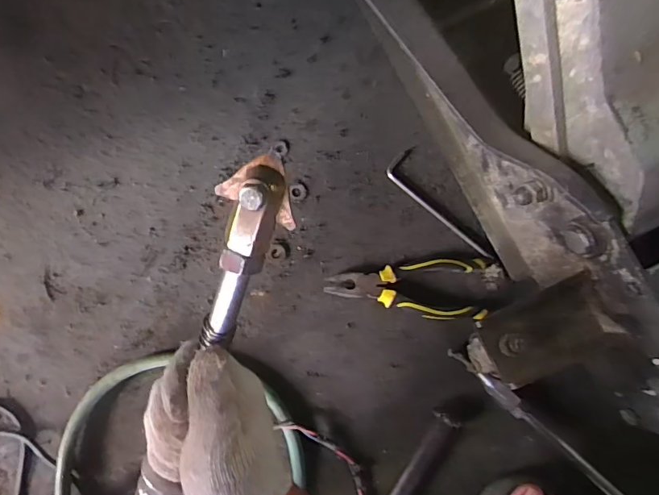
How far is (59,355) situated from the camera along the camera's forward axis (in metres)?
0.56

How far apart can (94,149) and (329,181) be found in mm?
304

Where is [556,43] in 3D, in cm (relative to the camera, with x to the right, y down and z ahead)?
(19.4, -17.5, 42.3)

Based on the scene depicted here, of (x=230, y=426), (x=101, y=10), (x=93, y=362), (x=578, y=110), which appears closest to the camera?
(x=230, y=426)

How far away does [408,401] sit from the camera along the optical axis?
0.56 metres

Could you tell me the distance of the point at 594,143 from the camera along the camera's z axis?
437 mm

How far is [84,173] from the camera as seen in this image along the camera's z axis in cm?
58.9

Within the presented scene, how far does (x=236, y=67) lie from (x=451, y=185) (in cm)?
32.1

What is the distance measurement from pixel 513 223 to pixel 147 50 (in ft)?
1.70

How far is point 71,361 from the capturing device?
55.6 centimetres

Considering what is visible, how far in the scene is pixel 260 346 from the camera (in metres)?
0.58

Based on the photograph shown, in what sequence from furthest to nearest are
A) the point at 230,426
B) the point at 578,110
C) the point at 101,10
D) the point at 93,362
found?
the point at 101,10, the point at 93,362, the point at 578,110, the point at 230,426

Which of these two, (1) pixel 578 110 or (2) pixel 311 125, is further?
(2) pixel 311 125

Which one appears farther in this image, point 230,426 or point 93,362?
point 93,362

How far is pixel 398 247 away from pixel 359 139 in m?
0.15

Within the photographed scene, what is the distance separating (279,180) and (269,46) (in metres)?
0.47

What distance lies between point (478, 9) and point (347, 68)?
0.581 feet

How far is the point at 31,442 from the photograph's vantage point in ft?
1.74

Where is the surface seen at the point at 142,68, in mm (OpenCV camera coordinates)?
(-248, -236, 618)

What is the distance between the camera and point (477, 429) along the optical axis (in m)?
0.58

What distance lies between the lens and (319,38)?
64.2 centimetres

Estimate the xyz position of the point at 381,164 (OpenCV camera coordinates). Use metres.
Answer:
(0.066, -0.108, 0.622)

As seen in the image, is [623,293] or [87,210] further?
[87,210]
